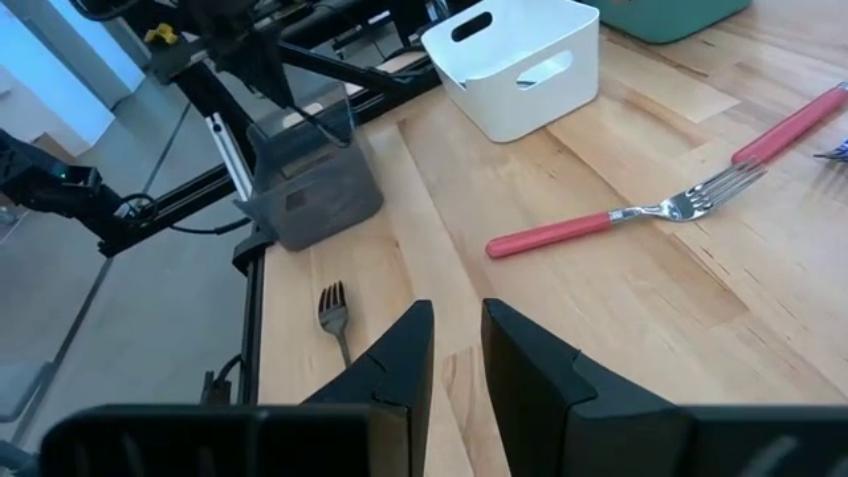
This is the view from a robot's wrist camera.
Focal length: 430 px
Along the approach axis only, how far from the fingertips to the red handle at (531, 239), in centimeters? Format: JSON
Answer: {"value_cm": 22.1}
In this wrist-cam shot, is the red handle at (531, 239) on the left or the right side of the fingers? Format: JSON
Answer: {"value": "right"}
